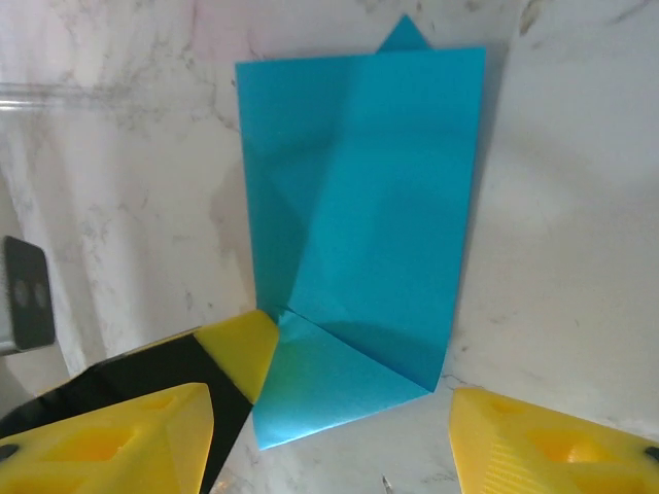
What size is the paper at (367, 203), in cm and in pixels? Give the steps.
Physical size ≈ 12.4 cm
Endpoints: (360, 56), (378, 410)
Apparent size = sqrt((378 - 360)^2 + (410 - 56)^2) = 354 px
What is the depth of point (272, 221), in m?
0.169
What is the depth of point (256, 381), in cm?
15.5
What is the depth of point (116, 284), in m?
0.338
